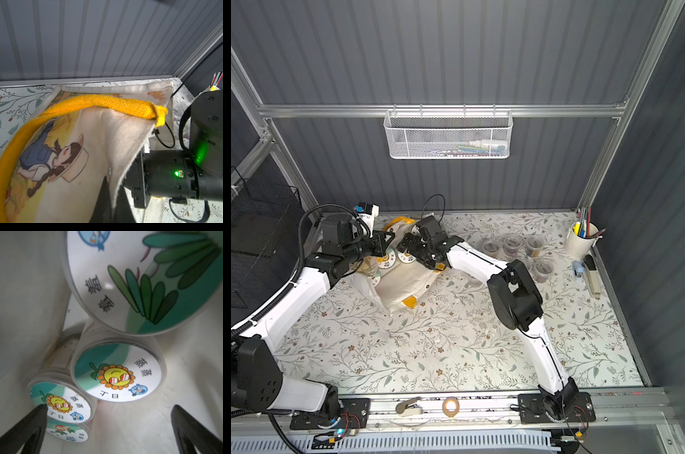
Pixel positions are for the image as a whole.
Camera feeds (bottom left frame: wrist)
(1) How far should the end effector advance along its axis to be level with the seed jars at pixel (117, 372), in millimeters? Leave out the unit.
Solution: 20
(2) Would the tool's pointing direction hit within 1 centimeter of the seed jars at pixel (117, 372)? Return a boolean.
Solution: False
